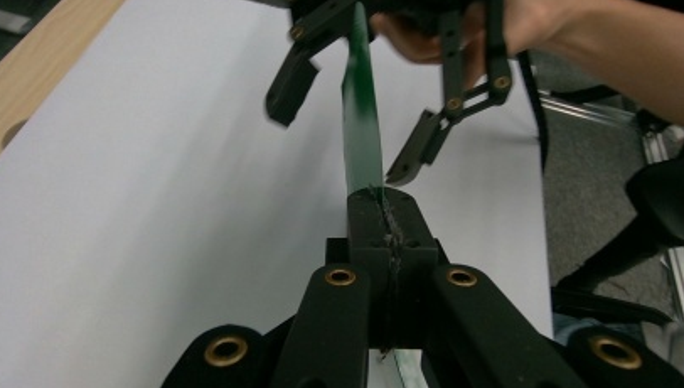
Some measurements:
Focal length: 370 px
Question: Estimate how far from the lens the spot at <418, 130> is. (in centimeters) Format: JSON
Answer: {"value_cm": 17.8}

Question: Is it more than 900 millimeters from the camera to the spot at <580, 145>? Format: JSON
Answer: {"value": true}

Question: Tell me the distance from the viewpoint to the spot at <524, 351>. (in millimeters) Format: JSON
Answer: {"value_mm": 53}

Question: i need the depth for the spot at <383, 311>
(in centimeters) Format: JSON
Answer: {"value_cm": 8.2}

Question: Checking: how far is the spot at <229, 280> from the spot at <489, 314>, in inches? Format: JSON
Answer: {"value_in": 10.6}

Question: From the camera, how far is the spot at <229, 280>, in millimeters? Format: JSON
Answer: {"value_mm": 299}

